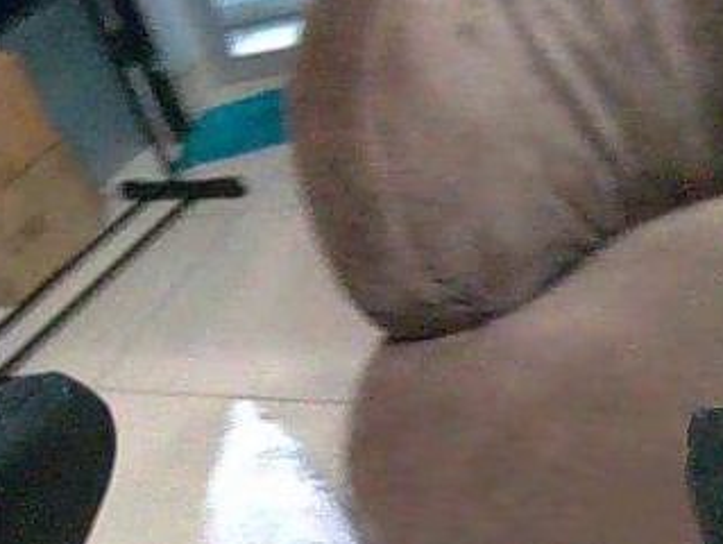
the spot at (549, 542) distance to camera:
527 millimeters.
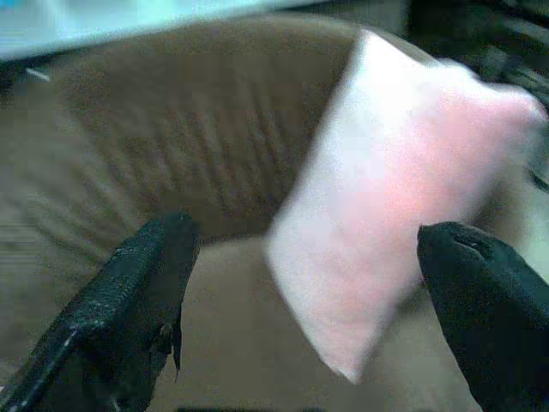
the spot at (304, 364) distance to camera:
483 millimeters.
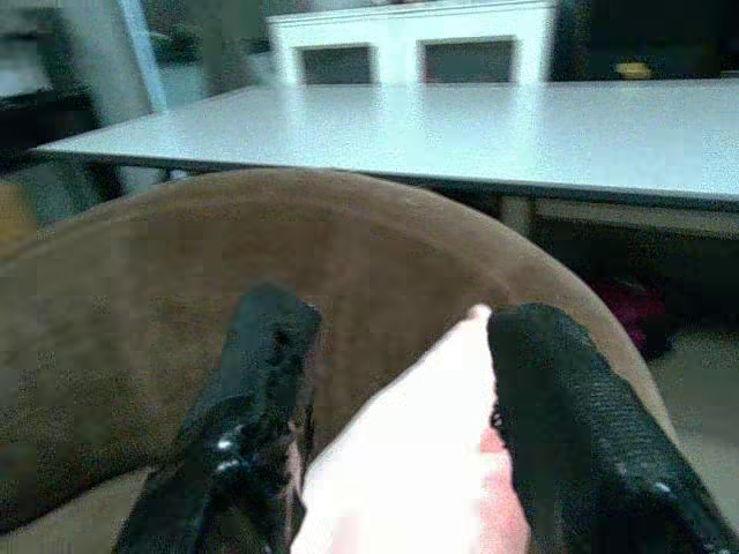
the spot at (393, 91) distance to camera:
1067 millimeters.
